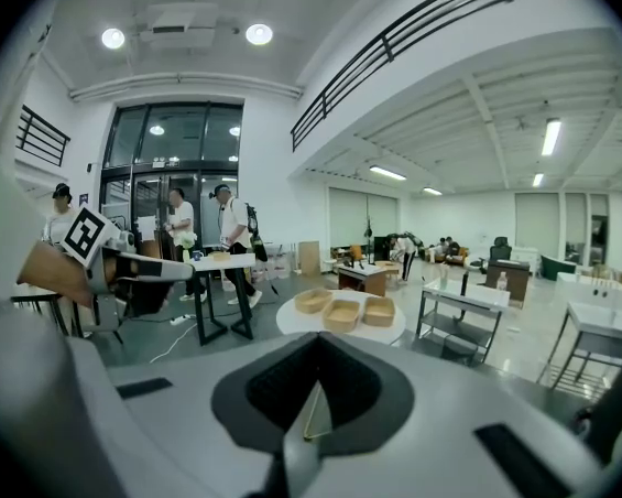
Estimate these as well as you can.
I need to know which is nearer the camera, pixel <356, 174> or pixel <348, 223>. pixel <356, 174>
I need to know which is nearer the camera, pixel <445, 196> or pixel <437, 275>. pixel <437, 275>
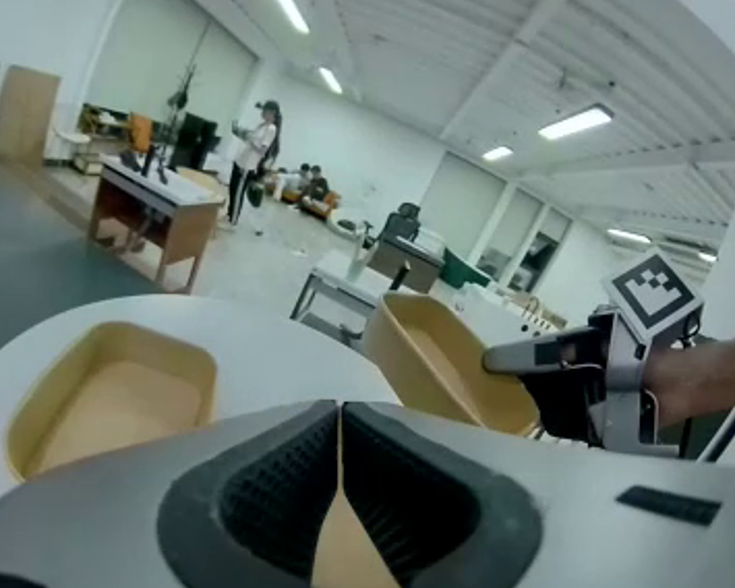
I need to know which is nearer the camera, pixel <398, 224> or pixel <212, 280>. pixel <212, 280>
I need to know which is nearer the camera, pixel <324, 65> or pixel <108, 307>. pixel <108, 307>
